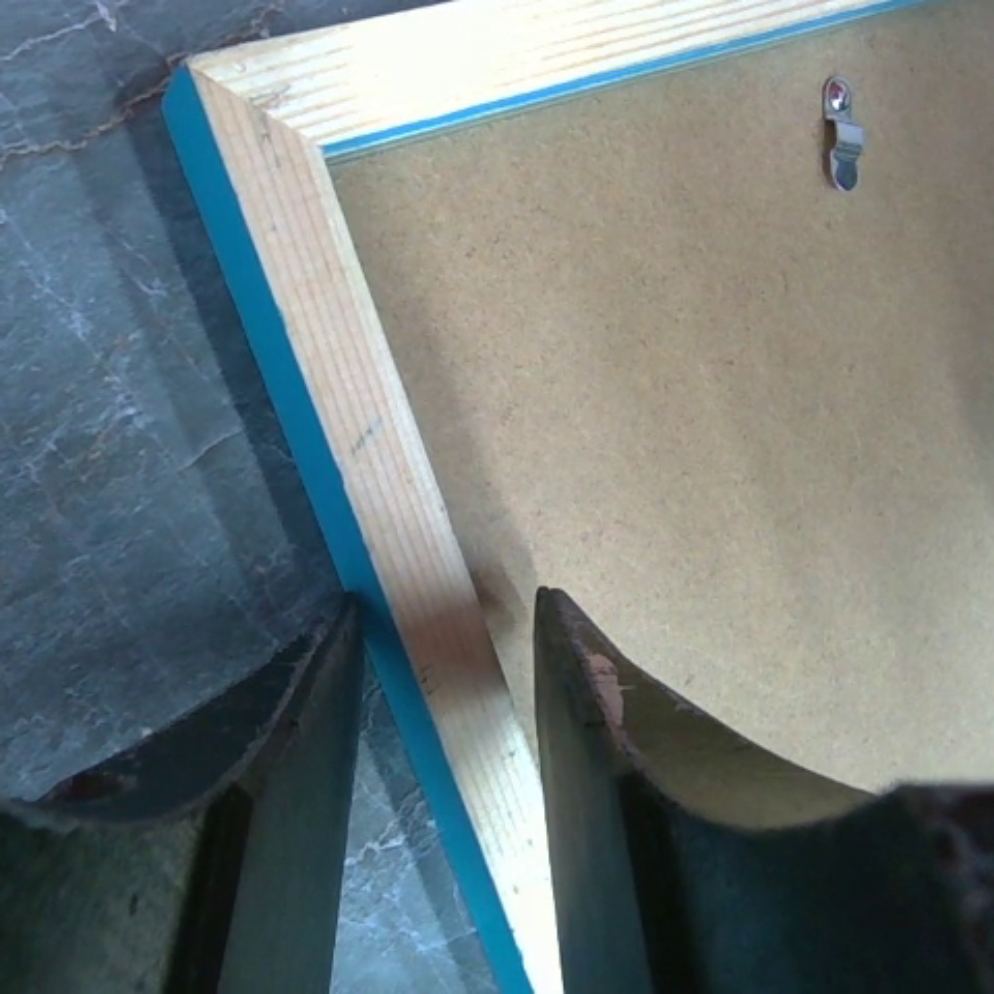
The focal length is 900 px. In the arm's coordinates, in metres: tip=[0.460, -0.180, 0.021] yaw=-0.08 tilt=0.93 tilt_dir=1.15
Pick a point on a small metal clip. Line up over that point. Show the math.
Small metal clip: at (839, 98)
Spot straight below the gripper: (443, 611)
Gap right in the picture ≈ 0.086 m
Gap up in the picture ≈ 0.099 m
Picture right, in the arm's axes = (cos(yaw), sin(yaw)) = (cos(-0.08), sin(-0.08)) = (0.997, -0.080)
Picture up, in the arm's axes = (-sin(yaw), cos(yaw)) = (0.080, 0.997)
Move = gap right × picture right + gap up × picture up = 0.086 × (0.997, -0.080) + 0.099 × (0.080, 0.997) = (0.094, 0.092) m
New position = tip + move = (0.460, -0.180) + (0.094, 0.092) = (0.554, -0.088) m
Length of the move = √(0.094² + 0.092²) = 0.132 m
Lined up to begin with (within 0.02 m)? 0.132 ≥ 0.02, so no
